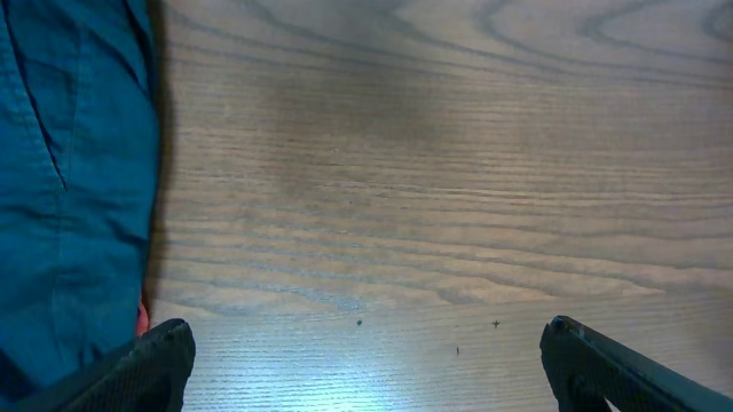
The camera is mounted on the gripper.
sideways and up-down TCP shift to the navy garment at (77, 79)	left 18.2 centimeters, up 4.2 centimeters
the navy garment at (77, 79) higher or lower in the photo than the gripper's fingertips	higher
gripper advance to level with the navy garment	17.0 centimeters
